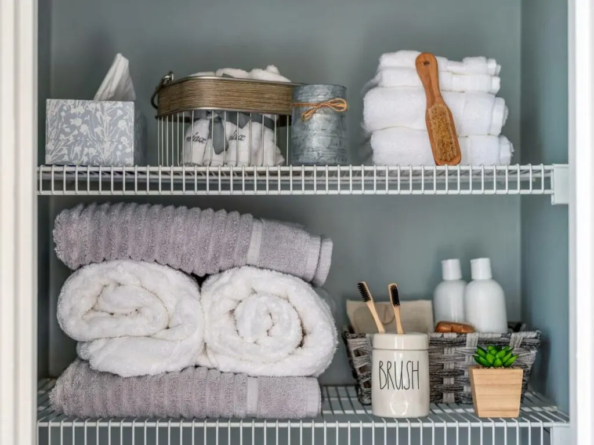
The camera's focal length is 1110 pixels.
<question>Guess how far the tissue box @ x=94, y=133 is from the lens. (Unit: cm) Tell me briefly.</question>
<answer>176 cm from the camera.</answer>
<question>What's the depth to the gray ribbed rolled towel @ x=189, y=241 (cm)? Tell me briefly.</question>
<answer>Around 179 cm.</answer>
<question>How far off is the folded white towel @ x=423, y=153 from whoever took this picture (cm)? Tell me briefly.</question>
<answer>Roughly 182 cm from the viewpoint.</answer>
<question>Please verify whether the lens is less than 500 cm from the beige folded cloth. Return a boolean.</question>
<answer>true</answer>
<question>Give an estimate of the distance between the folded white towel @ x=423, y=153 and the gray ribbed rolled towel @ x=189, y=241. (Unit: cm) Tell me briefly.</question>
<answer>About 41 cm, straight-line.</answer>
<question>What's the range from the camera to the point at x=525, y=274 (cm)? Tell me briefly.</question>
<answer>Around 204 cm.</answer>
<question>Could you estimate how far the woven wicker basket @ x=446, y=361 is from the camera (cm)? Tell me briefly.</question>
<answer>Roughly 184 cm from the viewpoint.</answer>
